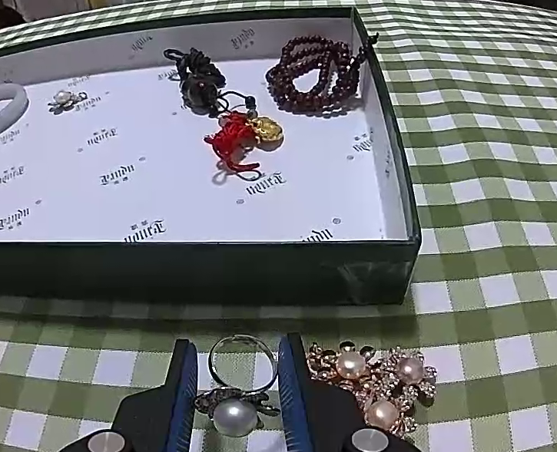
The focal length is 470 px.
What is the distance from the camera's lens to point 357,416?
8.9 centimetres

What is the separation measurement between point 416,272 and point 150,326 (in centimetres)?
10.6

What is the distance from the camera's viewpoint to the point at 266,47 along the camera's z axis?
0.311m

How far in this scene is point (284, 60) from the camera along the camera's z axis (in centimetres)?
28.7

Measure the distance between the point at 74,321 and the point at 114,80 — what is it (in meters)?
0.202

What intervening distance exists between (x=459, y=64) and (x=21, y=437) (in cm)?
33.8

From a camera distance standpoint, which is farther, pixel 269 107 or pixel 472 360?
pixel 269 107

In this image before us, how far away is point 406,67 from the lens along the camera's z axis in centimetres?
30.4

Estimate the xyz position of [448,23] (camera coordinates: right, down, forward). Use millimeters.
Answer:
(162, -189, 393)

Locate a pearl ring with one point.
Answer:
(233, 417)

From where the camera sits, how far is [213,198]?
0.216 meters

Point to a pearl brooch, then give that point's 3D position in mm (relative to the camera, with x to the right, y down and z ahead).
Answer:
[379,387], at (32, 49, 138)

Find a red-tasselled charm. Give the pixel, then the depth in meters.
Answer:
[244, 137], 0.235 meters

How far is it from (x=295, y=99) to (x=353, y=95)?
0.125ft

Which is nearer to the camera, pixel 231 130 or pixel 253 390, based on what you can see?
pixel 253 390

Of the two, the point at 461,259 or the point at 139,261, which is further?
the point at 461,259

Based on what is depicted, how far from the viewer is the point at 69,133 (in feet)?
0.881

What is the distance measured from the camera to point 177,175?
0.230m

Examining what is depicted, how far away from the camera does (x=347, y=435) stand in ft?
0.273

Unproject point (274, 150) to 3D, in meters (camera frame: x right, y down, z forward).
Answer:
(-0.002, -0.038, 0.239)
